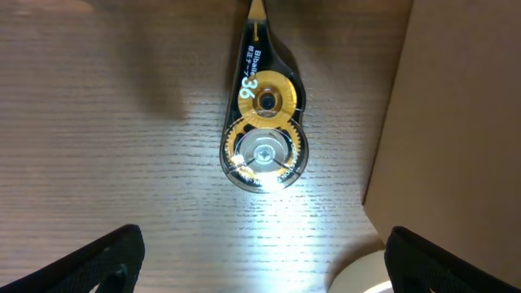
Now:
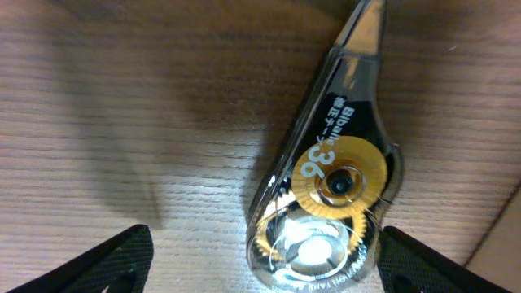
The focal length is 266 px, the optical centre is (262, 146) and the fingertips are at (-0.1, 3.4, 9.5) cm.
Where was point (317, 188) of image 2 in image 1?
[254, 107]
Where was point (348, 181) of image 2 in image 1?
[272, 100]
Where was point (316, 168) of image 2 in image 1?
[248, 91]
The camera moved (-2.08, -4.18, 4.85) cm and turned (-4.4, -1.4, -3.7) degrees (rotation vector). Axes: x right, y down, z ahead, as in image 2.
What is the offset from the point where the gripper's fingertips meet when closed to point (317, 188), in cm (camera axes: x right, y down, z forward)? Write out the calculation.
Same point in image 1: (254, 107)
Lens distortion: small
Corrected for the turn = (254, 107) rotated by (4.4, 1.4, 3.7) degrees = (264, 86)
Shift in y = 86 - 188 = -102 px
Pixels from centre = 86 - 146 = -60 px
Depth = (focal length × move down - pixels from centre × move ahead) / shift = (266 × (-4.18) - (-60) × 4.85) / (-102) = (-1111.88 - (-291)) / (-102) = -820.88 / (-102) = 8.0 cm
Right of the camera = (x - centre x) × depth / focal length = (317 - 262) × 8.0 / 266 = 1.7 cm
Down from the camera = (y - centre y) × depth / focal length = (188 - 146) × 8.0 / 266 = 1.3 cm
From the fingertips = (right, down, depth) - fingertips = (1.7, 1.3, 8.0) - (-0.1, 3.4, 9.5) = (1.8, -2.1, -1.5) cm
If I closed now, would that point be between the fingertips? no
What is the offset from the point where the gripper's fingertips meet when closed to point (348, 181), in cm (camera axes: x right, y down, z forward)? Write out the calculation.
Same point in image 1: (272, 100)
Lens distortion: small
Corrected for the turn = (272, 100) rotated by (4.4, 1.4, 3.7) degrees = (282, 80)
Shift in y = 80 - 181 = -101 px
Pixels from centre = 80 - 146 = -66 px
Depth = (focal length × move down - pixels from centre × move ahead) / shift = (266 × (-4.18) - (-66) × 4.85) / (-101) = (-1111.88 - (-320.1)) / (-101) = -791.78 / (-101) = 7.8 cm
Right of the camera = (x - centre x) × depth / focal length = (348 - 262) × 7.8 / 266 = 2.5 cm
Down from the camera = (y - centre y) × depth / focal length = (181 - 146) × 7.8 / 266 = 1.0 cm
From the fingertips = (right, down, depth) - fingertips = (2.5, 1.0, 7.8) - (-0.1, 3.4, 9.5) = (2.6, -2.4, -1.7) cm
If I closed now, would that point be between the fingertips? no
